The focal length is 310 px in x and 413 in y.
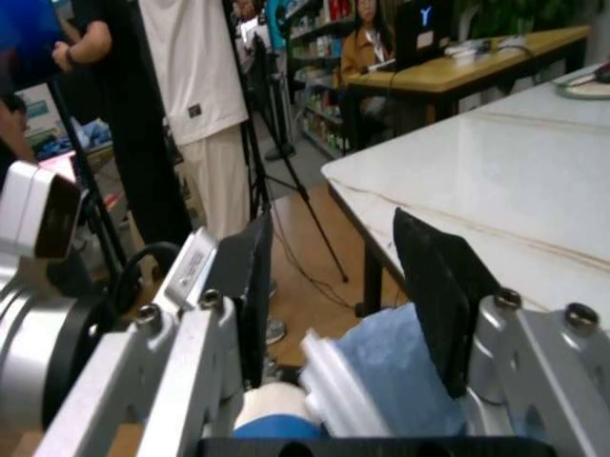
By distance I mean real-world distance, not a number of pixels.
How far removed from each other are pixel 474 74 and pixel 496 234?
1.11 metres

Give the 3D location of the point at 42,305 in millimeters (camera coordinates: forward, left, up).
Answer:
(189, 159, -34)

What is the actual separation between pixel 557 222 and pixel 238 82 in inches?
41.46

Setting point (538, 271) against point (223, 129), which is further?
point (223, 129)

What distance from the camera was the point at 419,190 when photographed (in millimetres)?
536

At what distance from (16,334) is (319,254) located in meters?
1.92

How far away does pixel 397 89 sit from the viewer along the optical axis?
5.148 ft

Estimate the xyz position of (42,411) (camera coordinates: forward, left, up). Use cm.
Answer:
(17.2, 14.5, -7.6)

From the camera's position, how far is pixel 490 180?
49.7 cm

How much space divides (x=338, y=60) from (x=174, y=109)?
216.7cm

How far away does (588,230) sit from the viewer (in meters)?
0.35

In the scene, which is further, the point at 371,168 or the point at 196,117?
the point at 196,117

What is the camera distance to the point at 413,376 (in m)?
0.21

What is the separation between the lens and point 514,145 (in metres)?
0.57

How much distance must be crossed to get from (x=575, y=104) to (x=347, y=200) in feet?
1.72

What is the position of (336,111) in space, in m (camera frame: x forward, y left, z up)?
(3.092, -0.363, 0.895)

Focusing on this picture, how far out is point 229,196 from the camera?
1259 mm

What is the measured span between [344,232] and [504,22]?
1603 mm

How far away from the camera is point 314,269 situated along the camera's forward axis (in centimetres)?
196.4

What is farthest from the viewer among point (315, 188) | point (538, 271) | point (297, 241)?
point (315, 188)

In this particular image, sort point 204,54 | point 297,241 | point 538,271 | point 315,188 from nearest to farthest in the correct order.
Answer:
1. point 538,271
2. point 204,54
3. point 297,241
4. point 315,188

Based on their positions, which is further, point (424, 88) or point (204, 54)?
point (424, 88)

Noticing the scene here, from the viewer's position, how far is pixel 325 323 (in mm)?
1590
